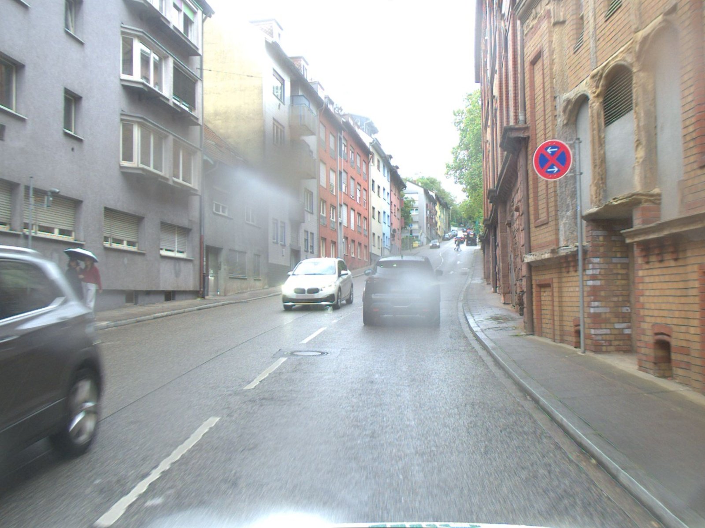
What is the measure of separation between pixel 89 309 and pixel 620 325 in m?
7.55

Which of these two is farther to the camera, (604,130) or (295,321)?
(295,321)

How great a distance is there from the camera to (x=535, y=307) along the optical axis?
523 inches

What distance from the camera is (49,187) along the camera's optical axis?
1896cm

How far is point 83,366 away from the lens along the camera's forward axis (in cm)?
550

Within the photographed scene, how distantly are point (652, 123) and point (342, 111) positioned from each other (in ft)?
179

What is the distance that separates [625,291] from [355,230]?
5626 cm

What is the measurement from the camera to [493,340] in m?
12.8

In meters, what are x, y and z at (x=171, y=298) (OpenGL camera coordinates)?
(-6.90, -1.26, -27.58)

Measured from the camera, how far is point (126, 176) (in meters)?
23.5

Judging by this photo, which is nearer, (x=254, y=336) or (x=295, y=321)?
(x=254, y=336)

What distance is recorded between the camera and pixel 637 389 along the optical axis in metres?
7.65

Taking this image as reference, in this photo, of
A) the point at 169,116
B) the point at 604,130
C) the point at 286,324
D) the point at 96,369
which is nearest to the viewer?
the point at 96,369

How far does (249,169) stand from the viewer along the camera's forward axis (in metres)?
36.9

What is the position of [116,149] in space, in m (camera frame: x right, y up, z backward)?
(-7.44, 3.45, -22.85)

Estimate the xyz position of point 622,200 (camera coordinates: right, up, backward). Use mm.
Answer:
(3551, 801, -9202)

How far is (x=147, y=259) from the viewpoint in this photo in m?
25.0

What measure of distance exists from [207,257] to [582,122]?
2105 cm

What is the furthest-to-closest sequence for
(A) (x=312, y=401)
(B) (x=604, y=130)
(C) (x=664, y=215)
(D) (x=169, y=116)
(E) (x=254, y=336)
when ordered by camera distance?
1. (D) (x=169, y=116)
2. (E) (x=254, y=336)
3. (B) (x=604, y=130)
4. (C) (x=664, y=215)
5. (A) (x=312, y=401)

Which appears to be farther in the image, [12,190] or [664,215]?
[12,190]

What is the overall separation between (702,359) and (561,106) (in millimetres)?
4659

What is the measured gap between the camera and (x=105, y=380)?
617 centimetres

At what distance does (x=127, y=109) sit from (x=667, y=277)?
775 inches
